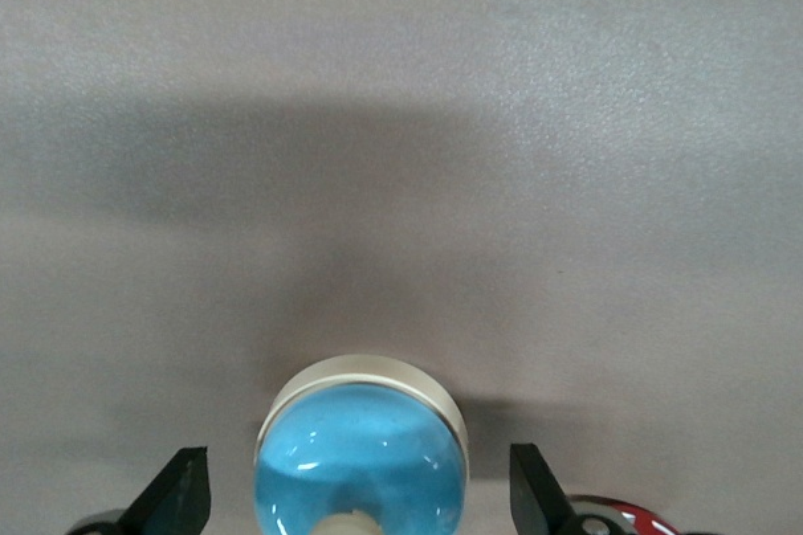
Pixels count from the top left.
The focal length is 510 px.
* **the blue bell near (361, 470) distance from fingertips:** 42mm
